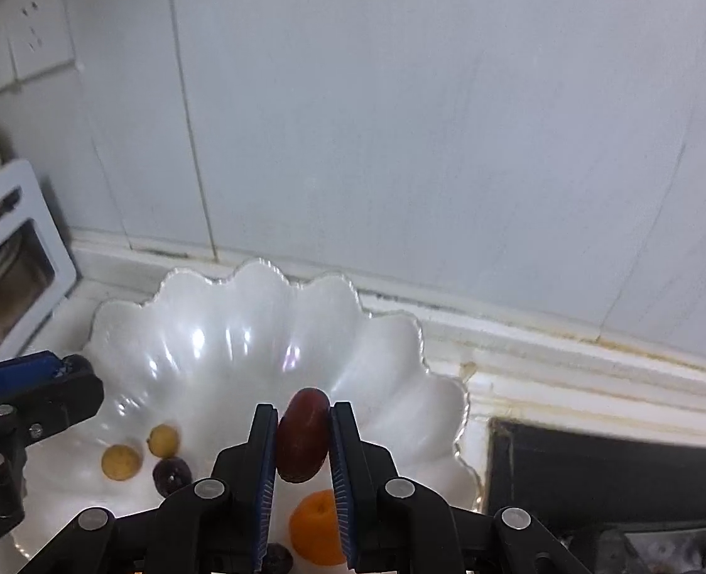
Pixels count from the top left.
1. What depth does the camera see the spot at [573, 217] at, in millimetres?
227 millimetres
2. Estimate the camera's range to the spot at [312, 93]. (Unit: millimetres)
217 millimetres
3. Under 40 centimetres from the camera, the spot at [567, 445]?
Yes
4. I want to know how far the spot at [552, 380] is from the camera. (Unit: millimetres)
303 millimetres
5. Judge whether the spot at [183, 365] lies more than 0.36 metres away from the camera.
No
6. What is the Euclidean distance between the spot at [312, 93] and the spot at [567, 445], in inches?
12.4 inches
